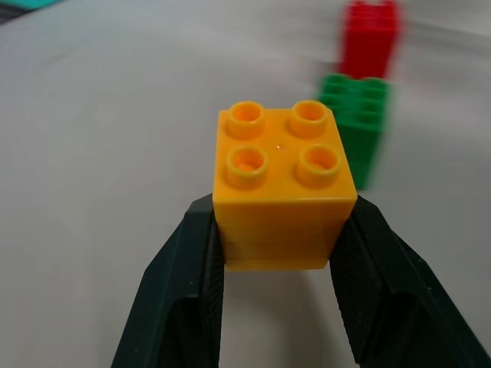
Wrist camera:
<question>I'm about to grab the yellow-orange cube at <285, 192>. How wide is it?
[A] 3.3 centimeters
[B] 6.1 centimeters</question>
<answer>[A] 3.3 centimeters</answer>
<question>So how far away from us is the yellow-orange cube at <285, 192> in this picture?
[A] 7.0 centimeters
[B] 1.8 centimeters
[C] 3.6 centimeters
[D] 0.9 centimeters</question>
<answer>[A] 7.0 centimeters</answer>
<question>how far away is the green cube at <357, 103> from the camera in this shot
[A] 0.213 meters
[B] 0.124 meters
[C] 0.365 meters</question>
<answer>[B] 0.124 meters</answer>
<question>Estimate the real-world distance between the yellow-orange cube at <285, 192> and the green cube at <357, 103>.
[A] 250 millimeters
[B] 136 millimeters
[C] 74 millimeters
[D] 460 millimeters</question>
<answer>[C] 74 millimeters</answer>
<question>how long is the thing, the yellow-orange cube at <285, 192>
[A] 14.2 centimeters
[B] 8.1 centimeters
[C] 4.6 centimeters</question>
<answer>[C] 4.6 centimeters</answer>
